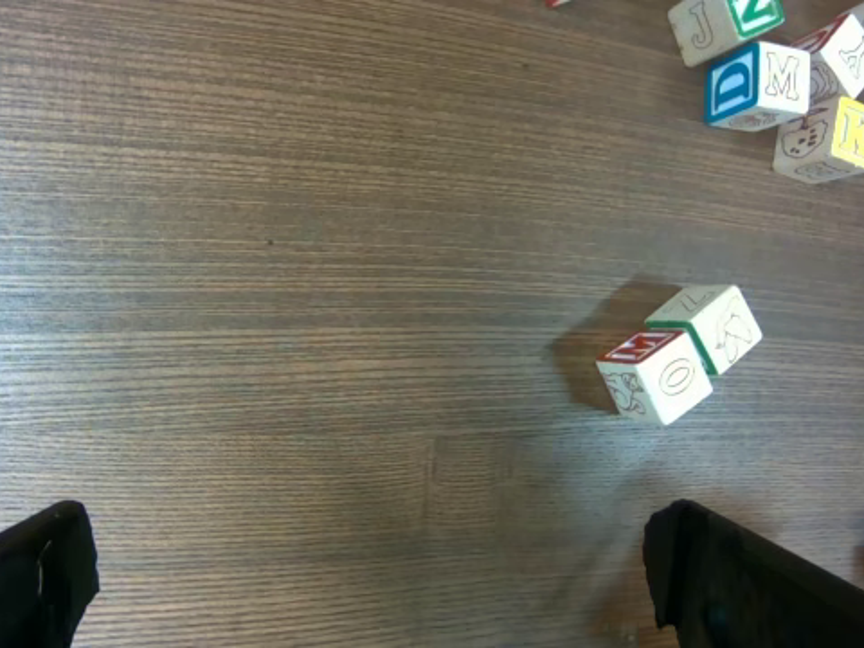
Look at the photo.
Prompt: What is the forward (approach-axis) distance from the jaw tips to the top cube located at [717, 29] (mm)? Roughly is fine.
Response: 224mm

Prompt: Please say if the top cube located at [717, 29] is on the left or right of the tool.
Response: Right

